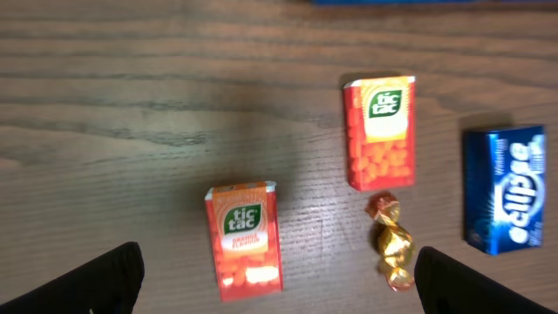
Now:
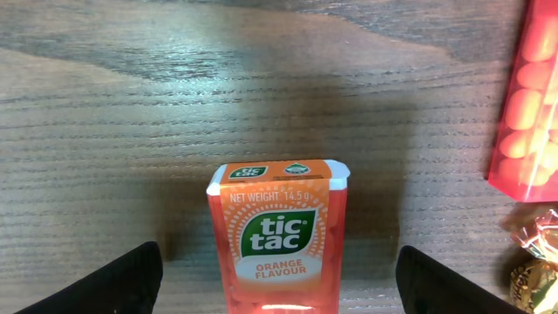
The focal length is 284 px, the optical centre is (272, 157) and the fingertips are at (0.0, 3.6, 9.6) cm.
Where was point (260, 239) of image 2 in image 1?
[233, 223]
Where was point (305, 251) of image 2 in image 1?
[258, 228]
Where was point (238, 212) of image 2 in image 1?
[221, 208]
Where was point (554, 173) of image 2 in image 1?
[374, 177]
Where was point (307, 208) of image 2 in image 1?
[256, 203]
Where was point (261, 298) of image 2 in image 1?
[237, 261]
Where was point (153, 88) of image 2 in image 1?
[174, 150]
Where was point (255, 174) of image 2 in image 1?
[229, 188]
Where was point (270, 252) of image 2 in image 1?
[239, 230]
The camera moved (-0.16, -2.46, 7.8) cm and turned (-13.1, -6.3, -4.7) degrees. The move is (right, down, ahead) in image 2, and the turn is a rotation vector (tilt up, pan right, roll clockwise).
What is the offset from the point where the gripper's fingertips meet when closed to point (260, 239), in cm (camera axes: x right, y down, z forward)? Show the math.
Same point in image 1: (233, 223)
Lens distortion: small
With the camera's turn undone = (233, 223) rotated by (13.1, 6.3, 4.7) degrees = (263, 155)
Parallax in y = 155 - 239 = -84 px
Pixels from centre = 155 - 157 = -2 px
Depth = (focal length * move down - pixels from centre * move ahead) / parallax = (284 * (-2.46) - (-2) * 7.8) / (-84) = (-698.64 - (-15.6)) / (-84) = -683.04 / (-84) = 8.1 cm
Right of the camera = (x - centre x) * depth / focal length = (260 - 272) * 8.1 / 284 = -0.3 cm
Down from the camera = (y - centre y) * depth / focal length = (239 - 157) * 8.1 / 284 = 2.3 cm
From the fingertips = (right, down, depth) - fingertips = (-0.3, 2.3, 8.1) - (0.0, 3.6, 9.6) = (-0.3, -1.3, -1.5) cm
Would the fingertips close on that exact spot? maybe
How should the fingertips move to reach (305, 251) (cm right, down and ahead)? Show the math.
Same point in image 1: (258, 228)
Lens distortion: small
With the camera's turn undone = (258, 228) rotated by (13.1, 6.3, 4.7) degrees = (286, 162)
Parallax in y = 162 - 251 = -89 px
Pixels from centre = 162 - 157 = 5 px
Depth = (focal length * move down - pixels from centre * move ahead) / parallax = (284 * (-2.46) - 5 * 7.8) / (-89) = (-698.64 - 39) / (-89) = -737.64 / (-89) = 8.3 cm
Right of the camera = (x - centre x) * depth / focal length = (305 - 272) * 8.3 / 284 = 1.0 cm
Down from the camera = (y - centre y) * depth / focal length = (251 - 157) * 8.3 / 284 = 2.7 cm
From the fingertips = (right, down, depth) - fingertips = (1.0, 2.7, 8.3) - (0.0, 3.6, 9.6) = (1.0, -0.9, -1.3) cm
Would the fingertips close on that exact spot? maybe
